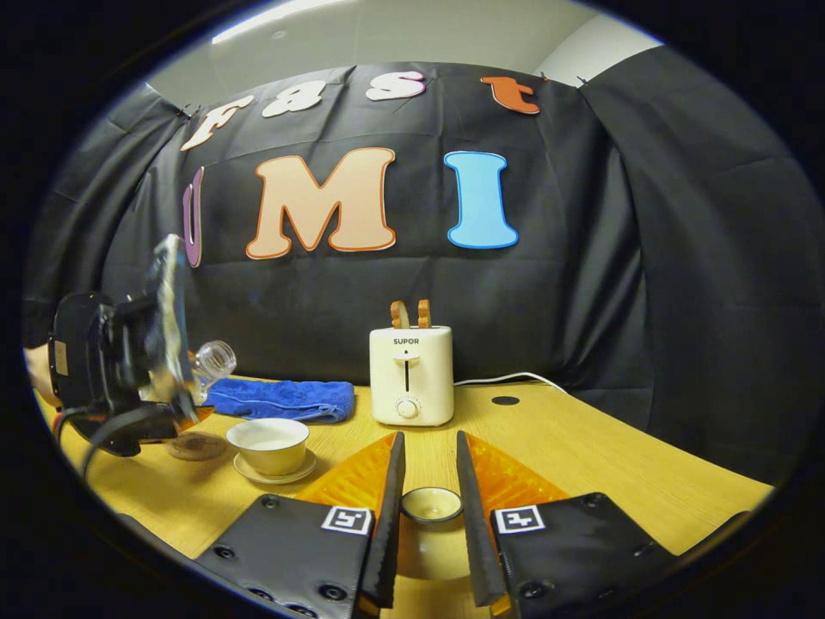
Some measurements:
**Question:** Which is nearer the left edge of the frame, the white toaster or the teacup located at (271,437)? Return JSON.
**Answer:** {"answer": "the teacup"}

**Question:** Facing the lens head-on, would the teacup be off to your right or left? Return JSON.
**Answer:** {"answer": "right"}

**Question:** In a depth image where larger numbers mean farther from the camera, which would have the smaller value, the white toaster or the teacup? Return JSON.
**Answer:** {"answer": "the teacup"}

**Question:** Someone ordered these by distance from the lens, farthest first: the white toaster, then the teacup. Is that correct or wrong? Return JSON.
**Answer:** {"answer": "correct"}

